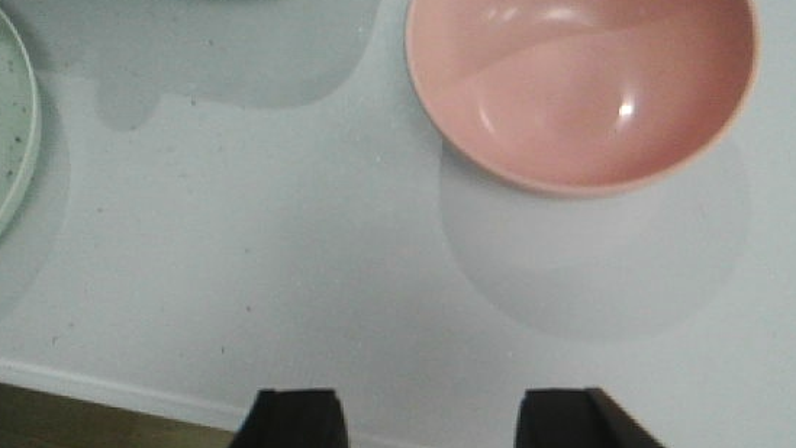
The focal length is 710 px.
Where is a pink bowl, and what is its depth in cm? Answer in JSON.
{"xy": [582, 54], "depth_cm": 32.7}
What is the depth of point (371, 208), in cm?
32.5
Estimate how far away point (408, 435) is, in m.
0.296
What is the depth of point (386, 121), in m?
0.337
